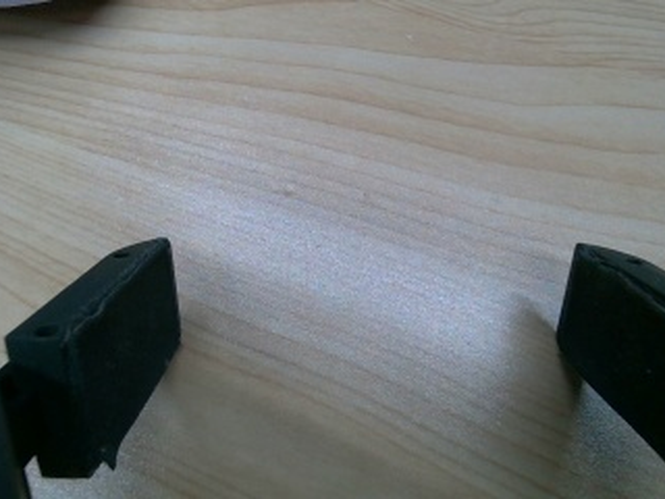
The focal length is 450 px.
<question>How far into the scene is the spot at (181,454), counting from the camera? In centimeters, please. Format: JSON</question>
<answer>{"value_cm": 8.8}</answer>
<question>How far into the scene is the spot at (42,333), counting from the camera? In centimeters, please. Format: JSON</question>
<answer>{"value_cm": 6.1}</answer>
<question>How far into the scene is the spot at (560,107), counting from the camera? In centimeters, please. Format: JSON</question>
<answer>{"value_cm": 13.0}</answer>
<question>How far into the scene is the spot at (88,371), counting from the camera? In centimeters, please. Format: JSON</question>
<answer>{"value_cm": 6.2}</answer>
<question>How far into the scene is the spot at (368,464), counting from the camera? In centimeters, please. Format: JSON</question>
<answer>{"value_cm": 8.7}</answer>
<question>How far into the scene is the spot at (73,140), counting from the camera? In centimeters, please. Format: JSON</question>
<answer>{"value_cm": 12.3}</answer>
